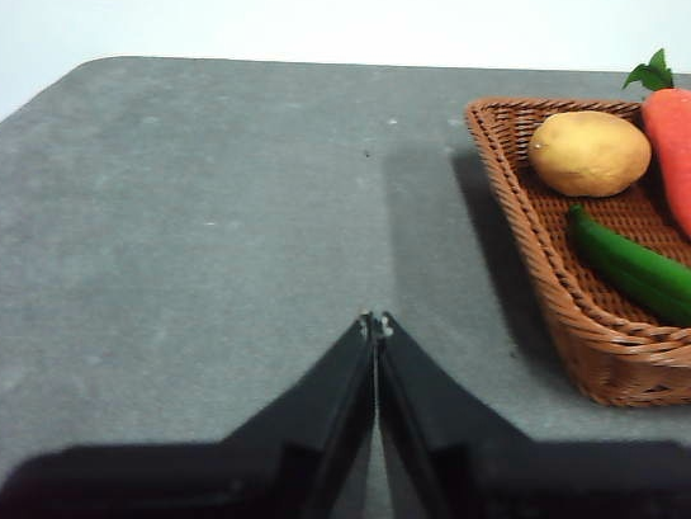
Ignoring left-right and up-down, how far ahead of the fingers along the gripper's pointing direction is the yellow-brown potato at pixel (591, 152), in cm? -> 26.2
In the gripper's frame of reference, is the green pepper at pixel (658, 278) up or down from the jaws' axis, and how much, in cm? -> down: 6.7
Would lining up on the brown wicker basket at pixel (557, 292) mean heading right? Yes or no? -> yes
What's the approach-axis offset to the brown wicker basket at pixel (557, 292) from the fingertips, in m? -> 0.114
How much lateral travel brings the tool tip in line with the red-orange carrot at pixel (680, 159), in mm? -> right: 212
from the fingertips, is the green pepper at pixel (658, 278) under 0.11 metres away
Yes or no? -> no
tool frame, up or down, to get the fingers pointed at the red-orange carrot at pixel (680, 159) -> down
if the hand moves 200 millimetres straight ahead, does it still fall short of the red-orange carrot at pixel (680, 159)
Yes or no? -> yes
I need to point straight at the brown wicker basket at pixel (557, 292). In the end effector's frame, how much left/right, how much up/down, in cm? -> right: 8.1, then down: 5.1
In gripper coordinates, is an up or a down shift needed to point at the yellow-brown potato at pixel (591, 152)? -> down
